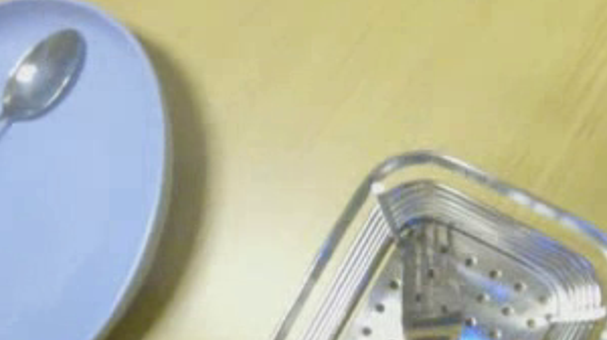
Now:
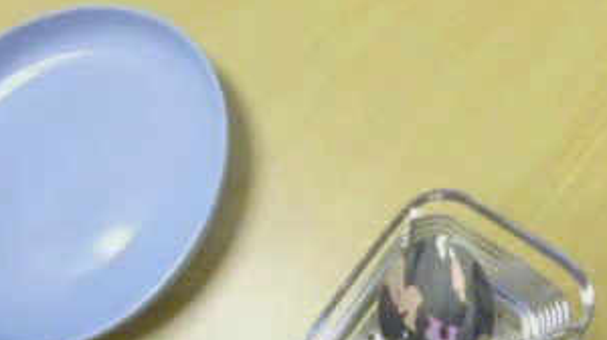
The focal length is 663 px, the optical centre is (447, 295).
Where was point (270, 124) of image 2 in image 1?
[222, 93]
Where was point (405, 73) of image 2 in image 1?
[372, 11]
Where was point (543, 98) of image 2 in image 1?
[540, 20]
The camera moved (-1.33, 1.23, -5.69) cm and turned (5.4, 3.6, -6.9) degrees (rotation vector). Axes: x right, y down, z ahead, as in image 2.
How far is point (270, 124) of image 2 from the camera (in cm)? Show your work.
Match in image 1: (222, 93)
Lens distortion: too large to triangulate
Depth ≈ 33.9 cm
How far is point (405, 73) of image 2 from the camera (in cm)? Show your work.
Match in image 1: (372, 11)
Lens distortion: too large to triangulate
Depth ≈ 34.9 cm
